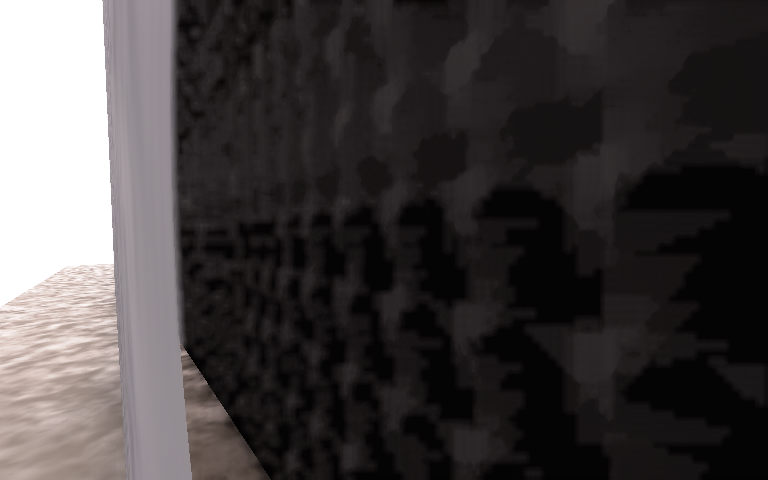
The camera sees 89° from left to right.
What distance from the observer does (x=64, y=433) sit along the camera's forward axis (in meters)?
0.415

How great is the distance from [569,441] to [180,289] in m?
0.765

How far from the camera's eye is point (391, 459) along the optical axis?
18.0 cm

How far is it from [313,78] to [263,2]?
0.121m

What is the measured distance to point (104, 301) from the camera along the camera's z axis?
1277mm

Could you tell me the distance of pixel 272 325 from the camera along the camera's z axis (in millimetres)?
311

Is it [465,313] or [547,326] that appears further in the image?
[465,313]

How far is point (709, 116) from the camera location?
0.081 meters

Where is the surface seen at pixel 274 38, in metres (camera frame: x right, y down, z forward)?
(-0.080, -0.147, 0.284)

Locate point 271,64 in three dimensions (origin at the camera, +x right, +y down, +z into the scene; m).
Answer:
(-0.084, -0.131, 0.291)

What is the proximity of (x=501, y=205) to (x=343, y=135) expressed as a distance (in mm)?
110

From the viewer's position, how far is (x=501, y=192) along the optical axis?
124 millimetres

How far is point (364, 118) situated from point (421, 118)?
43mm

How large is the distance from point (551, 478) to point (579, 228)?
73 millimetres

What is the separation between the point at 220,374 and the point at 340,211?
364mm

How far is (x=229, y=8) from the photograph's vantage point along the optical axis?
381 millimetres

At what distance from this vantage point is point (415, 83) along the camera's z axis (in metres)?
0.157

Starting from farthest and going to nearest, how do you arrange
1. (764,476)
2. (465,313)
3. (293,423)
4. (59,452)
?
(59,452) > (293,423) > (465,313) > (764,476)

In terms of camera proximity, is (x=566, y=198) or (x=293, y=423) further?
(x=293, y=423)

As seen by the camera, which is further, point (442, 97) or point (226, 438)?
point (226, 438)

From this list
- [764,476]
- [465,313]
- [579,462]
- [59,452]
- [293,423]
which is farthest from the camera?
[59,452]

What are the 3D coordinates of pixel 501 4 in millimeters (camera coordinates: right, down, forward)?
(37, -74, 122)

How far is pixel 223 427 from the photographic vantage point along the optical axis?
419 mm
